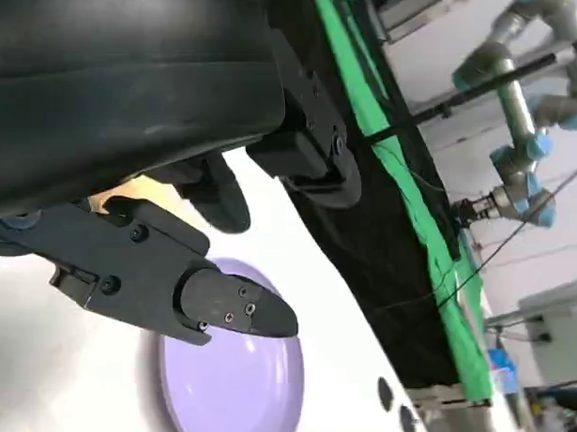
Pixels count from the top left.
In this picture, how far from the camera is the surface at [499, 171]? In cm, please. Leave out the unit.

120.2

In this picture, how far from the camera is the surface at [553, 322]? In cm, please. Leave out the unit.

129.9

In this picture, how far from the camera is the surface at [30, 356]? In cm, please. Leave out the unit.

22.8

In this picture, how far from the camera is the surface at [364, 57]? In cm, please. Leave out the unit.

122.3

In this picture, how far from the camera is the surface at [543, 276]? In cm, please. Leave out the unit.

189.1

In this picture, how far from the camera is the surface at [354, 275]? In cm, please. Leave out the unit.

101.6

